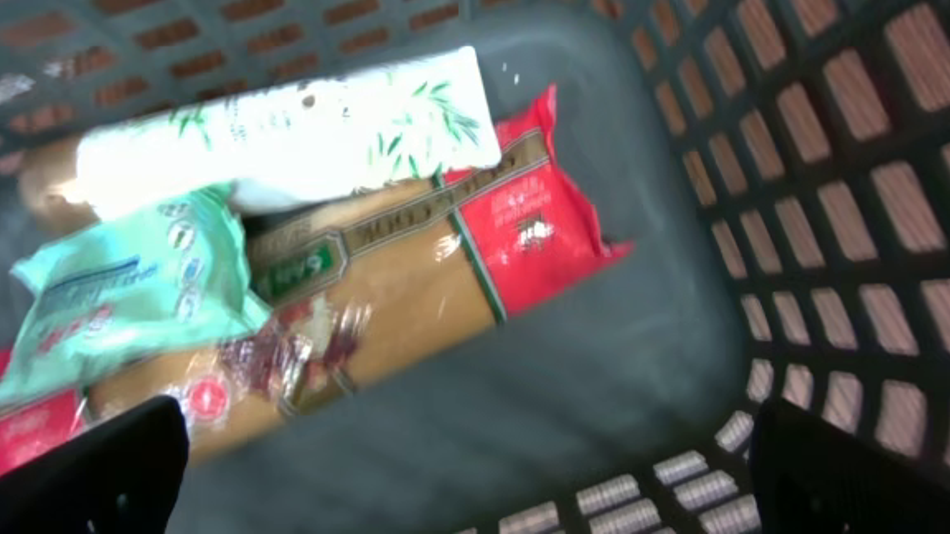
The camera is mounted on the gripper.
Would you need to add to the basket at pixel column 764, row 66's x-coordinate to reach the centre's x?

no

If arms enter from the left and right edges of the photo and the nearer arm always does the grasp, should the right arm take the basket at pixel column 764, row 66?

yes

